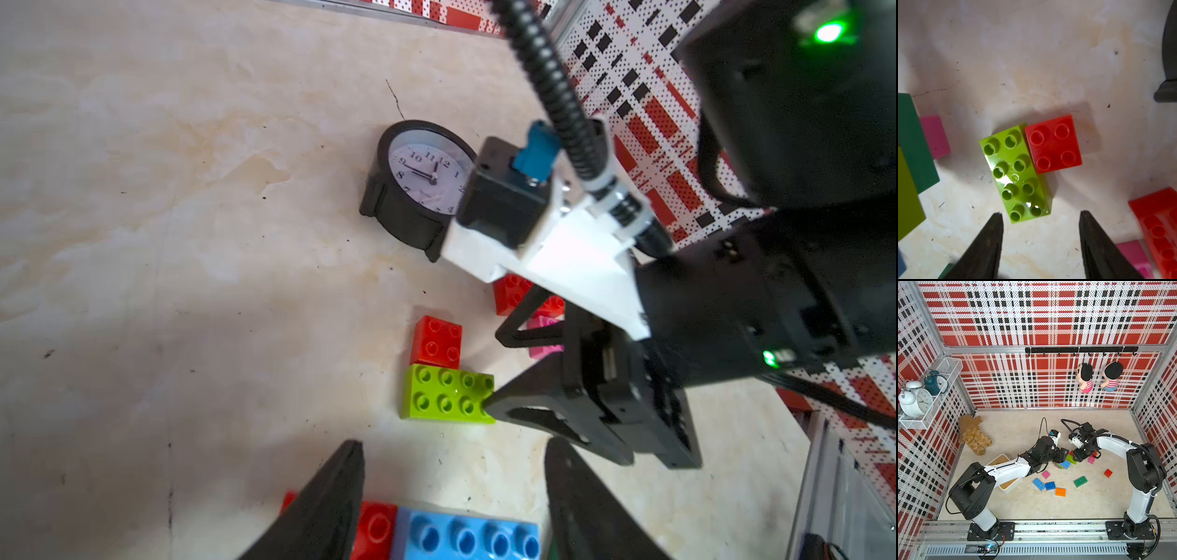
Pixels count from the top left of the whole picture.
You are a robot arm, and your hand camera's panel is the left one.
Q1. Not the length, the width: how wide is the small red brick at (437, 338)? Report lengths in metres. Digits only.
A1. 0.035

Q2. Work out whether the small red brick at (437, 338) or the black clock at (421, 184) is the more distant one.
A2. black clock

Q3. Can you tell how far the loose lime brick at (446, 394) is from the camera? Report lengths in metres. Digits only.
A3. 0.214

